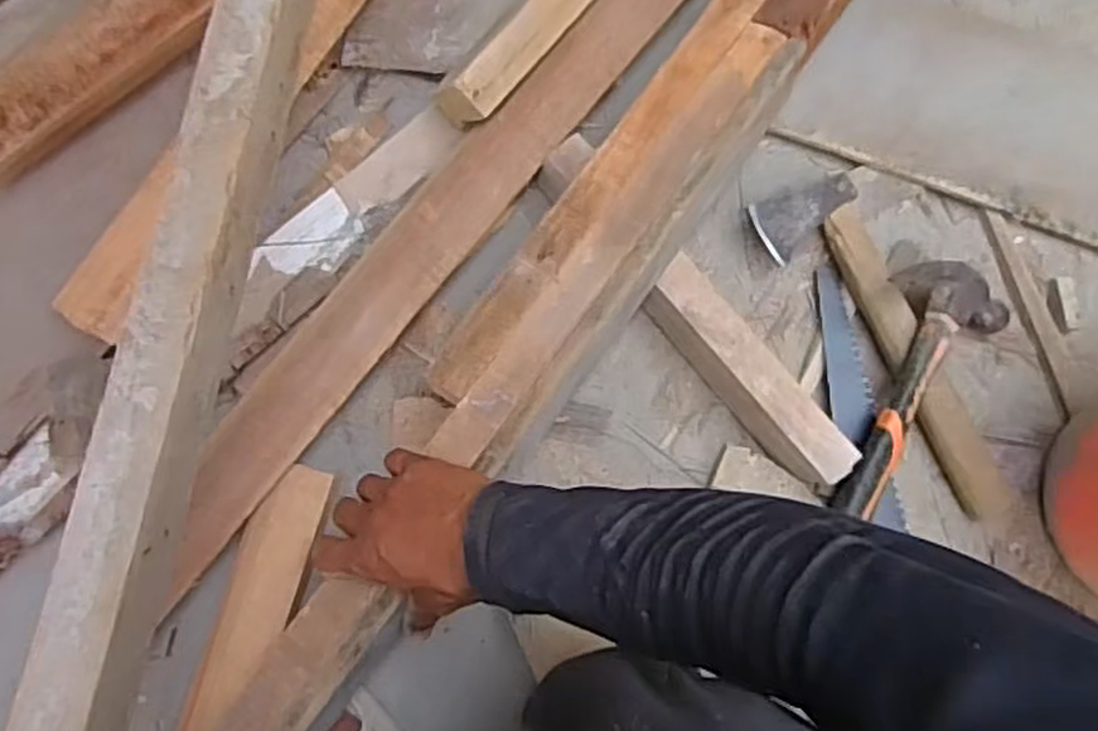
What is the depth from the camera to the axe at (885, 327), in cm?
71.2
